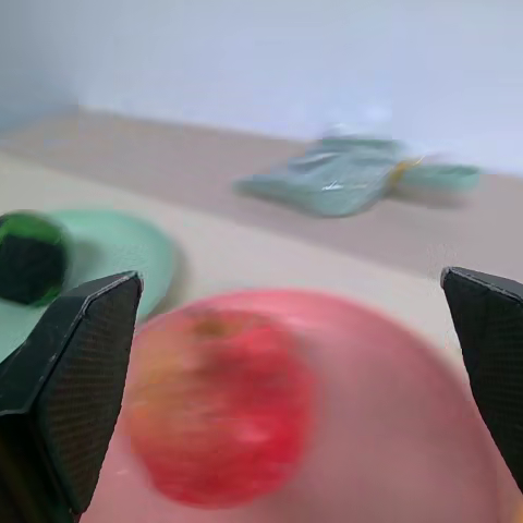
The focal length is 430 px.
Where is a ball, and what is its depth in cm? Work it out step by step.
Position in the image: (24, 251)
Endpoints: (17, 302), (27, 211)
Size in pixels = sqrt((27 - 17)^2 + (302 - 211)^2) = 92 px
Actual size: about 6.2 cm
Distance from the camera = focal length * actual size / size in pixels = 430 * 6.2 / 92 = 29.0 cm
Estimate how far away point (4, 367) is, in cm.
6.2
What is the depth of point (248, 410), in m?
0.208
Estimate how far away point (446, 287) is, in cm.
9.7
